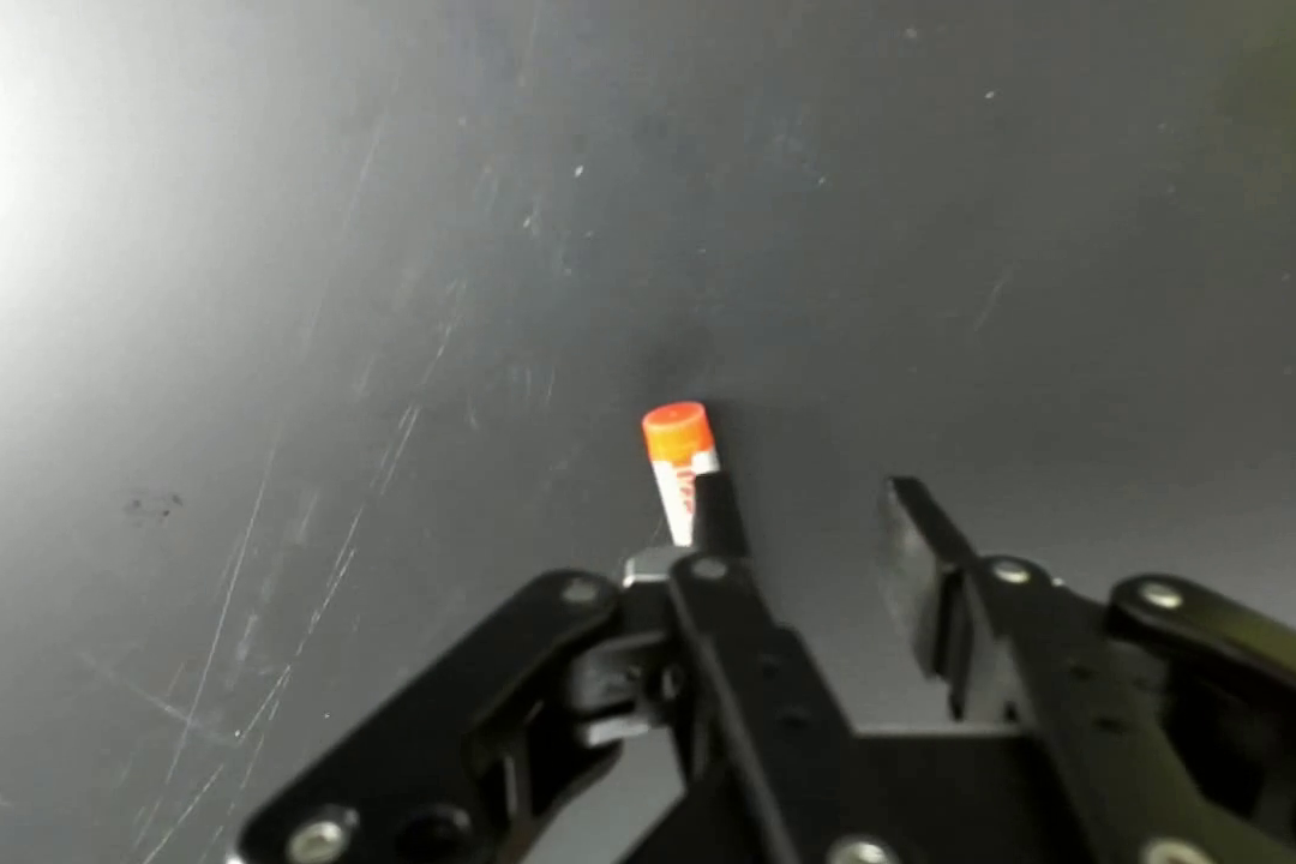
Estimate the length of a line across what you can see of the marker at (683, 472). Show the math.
Real span ≈ 1.7 cm
Edge pixels: (655, 480), (718, 463)
Span in pixels = sqrt((718 - 655)^2 + (480 - 463)^2) = 65 px
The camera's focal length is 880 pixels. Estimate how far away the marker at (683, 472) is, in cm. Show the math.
Depth = focal length * real span / span in pixels = 880 * 1.7 / 65 = 23.0 cm
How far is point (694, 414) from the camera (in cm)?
22.7
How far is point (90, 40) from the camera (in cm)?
21.5
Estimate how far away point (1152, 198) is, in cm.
19.9
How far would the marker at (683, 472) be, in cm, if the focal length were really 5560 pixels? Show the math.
Depth = focal length * real span / span in pixels = 5560 * 1.7 / 65 = 145.4 cm
